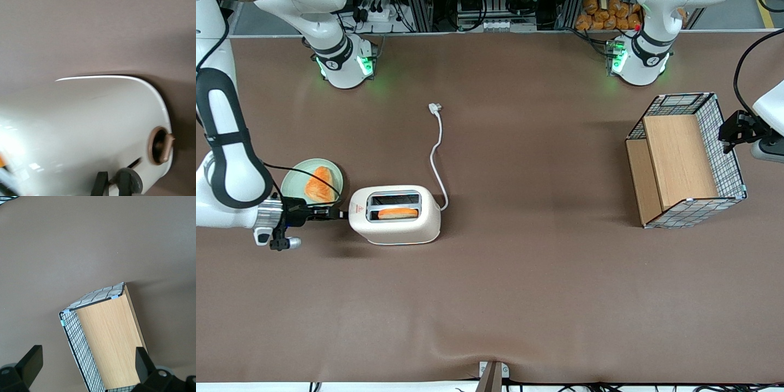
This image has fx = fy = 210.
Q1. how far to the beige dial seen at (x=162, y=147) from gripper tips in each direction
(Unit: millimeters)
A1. 43 millimeters to the right, then 4 millimeters up, then 59 millimeters forward

